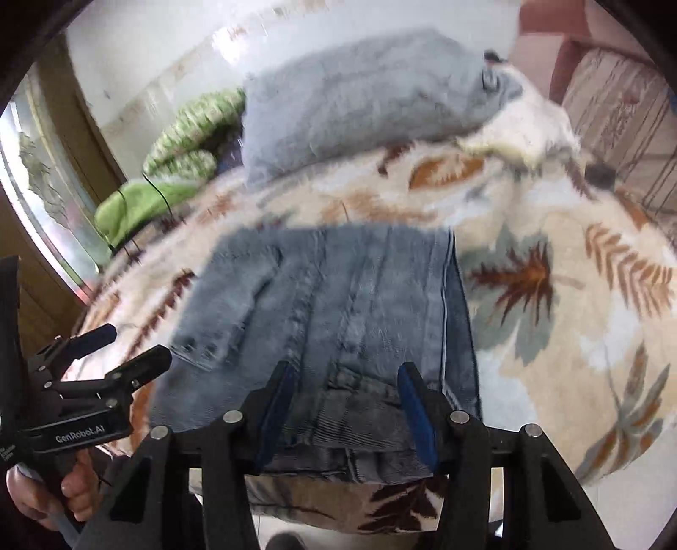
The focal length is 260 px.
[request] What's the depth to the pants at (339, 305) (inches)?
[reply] Approximately 7.0 in.
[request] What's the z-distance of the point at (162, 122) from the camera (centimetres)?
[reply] I'd say 75.8 cm.
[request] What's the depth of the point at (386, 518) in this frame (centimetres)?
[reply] The depth is 12.3 cm.
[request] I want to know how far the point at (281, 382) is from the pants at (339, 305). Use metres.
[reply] ~0.087 m
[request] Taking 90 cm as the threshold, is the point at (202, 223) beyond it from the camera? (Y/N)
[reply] N
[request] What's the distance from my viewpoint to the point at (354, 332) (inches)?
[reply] It's about 6.5 in away.
